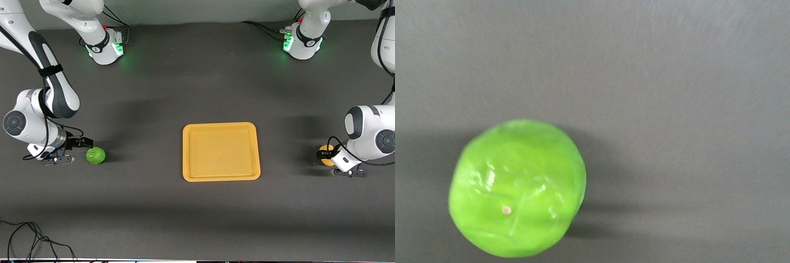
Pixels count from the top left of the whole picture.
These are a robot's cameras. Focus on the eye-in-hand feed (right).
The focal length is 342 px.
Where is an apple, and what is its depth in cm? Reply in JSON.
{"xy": [516, 188], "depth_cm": 16.1}
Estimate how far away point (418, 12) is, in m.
0.211
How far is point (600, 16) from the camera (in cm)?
20.9
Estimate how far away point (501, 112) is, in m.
0.225
